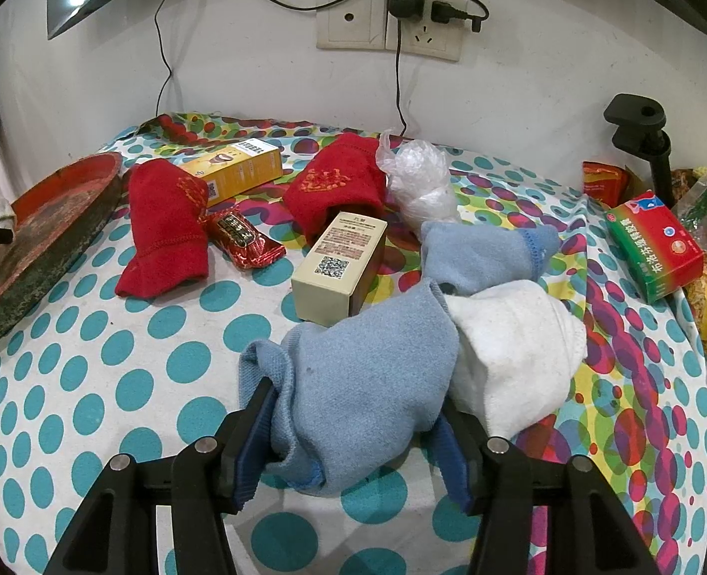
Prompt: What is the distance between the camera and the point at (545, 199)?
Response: The camera is 10.7in from the point at (545, 199).

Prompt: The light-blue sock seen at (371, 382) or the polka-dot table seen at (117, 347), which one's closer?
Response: The light-blue sock is nearer.

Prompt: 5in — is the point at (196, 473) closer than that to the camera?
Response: yes

